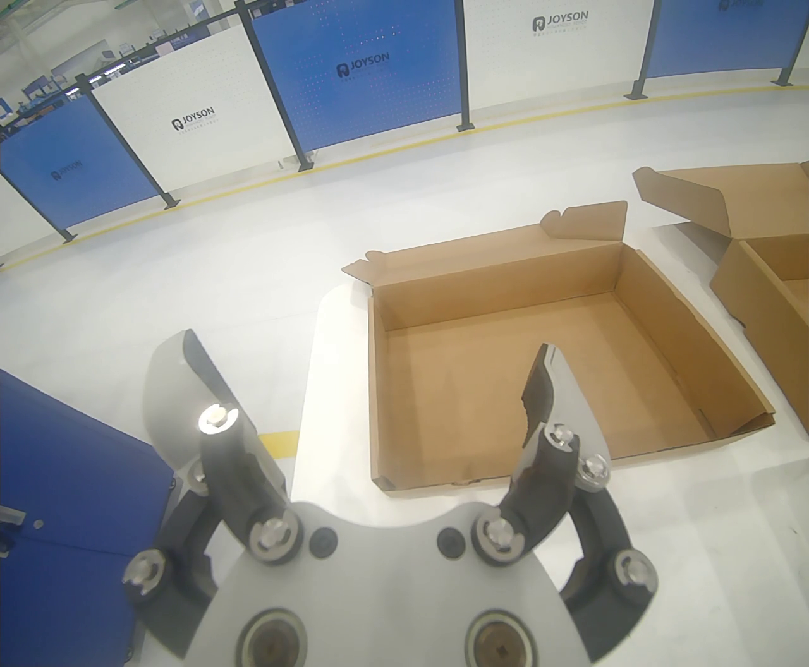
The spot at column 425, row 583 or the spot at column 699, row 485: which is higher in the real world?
the spot at column 425, row 583

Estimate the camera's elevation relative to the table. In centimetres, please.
31.4 cm

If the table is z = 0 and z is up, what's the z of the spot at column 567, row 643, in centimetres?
23.9 cm

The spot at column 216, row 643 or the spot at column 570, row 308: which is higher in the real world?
the spot at column 216, row 643

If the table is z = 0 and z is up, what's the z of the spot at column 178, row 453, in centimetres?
24.3 cm

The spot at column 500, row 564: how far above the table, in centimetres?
23.8 cm

